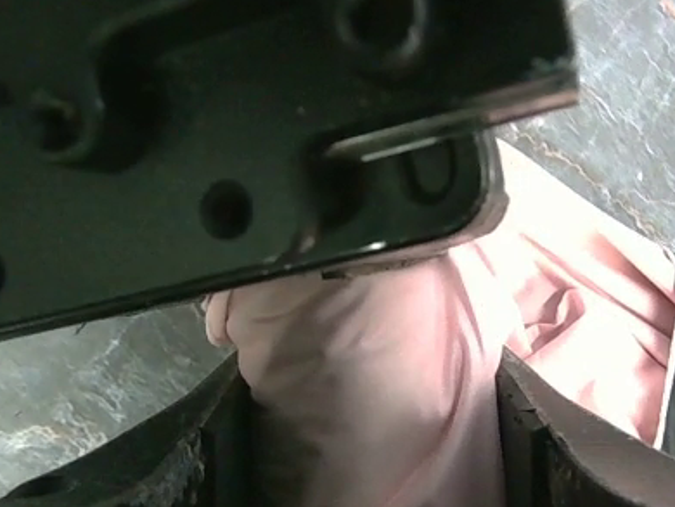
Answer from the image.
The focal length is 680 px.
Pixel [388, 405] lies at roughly 10.3 cm from the camera.
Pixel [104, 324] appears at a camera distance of 14.3 cm.
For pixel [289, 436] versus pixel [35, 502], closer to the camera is pixel [35, 502].
